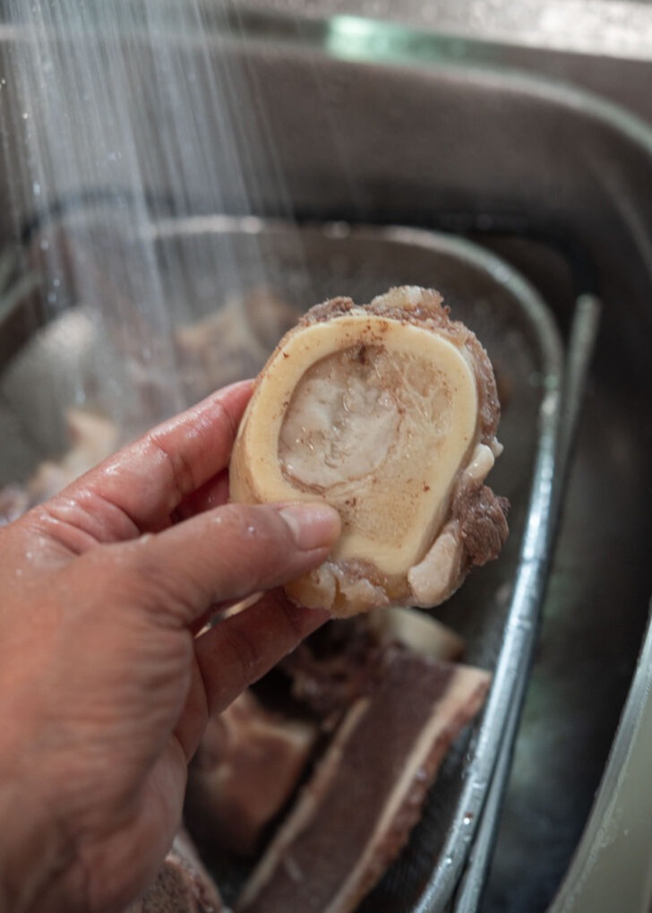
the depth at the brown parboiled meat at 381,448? approx. 0.320m
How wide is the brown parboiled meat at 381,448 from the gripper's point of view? approx. 0.072m
